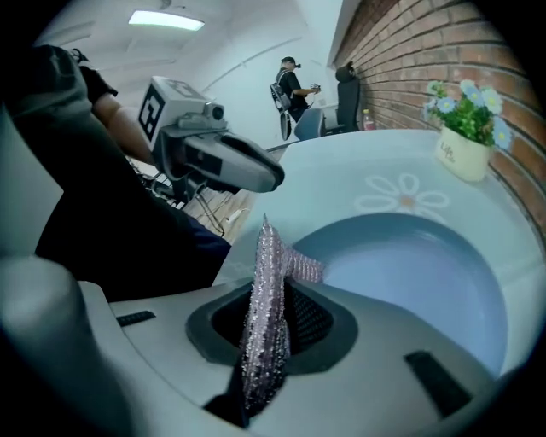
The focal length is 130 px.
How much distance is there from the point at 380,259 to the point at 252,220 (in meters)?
0.200

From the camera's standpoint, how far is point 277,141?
274.1 cm

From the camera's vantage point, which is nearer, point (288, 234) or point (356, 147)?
point (288, 234)

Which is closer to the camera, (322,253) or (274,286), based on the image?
(274,286)

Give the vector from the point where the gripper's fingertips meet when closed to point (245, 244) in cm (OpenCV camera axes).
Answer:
(-3.9, -0.7, 9.5)

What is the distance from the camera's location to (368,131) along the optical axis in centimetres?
33.7

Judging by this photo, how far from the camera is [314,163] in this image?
30.1 centimetres

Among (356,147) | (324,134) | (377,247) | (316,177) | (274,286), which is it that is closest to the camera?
(274,286)

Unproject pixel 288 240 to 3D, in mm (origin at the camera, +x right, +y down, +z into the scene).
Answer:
(20, 34, 177)

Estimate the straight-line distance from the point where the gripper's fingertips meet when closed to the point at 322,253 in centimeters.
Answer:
6.0

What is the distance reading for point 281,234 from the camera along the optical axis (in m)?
0.188

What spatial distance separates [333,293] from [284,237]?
0.375 ft

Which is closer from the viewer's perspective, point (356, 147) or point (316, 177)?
point (316, 177)

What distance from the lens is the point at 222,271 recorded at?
0.592 ft

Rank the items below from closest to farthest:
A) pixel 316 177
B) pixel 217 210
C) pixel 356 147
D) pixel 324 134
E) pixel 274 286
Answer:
pixel 274 286 < pixel 316 177 < pixel 356 147 < pixel 324 134 < pixel 217 210

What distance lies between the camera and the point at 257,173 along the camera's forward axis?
114 millimetres

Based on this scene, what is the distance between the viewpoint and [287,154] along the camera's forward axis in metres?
0.407

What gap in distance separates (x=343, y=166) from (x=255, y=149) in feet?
0.656

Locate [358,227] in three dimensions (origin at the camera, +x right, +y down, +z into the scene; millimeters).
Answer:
(86, 12, 119)

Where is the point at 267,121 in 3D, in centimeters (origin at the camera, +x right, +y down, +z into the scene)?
(-15.0, -208.4, 250.0)

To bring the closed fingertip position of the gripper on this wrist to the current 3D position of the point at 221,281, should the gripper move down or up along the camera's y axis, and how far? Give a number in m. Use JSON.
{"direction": "down", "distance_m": 0.042}

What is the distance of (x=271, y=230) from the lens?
112 mm

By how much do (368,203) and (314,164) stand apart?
17.5 centimetres

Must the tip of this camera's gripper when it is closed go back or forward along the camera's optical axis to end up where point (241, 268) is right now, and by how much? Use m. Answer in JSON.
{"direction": "forward", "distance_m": 0.066}

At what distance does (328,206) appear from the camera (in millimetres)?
192

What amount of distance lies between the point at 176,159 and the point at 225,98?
3598 mm

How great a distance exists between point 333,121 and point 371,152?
5.585 ft
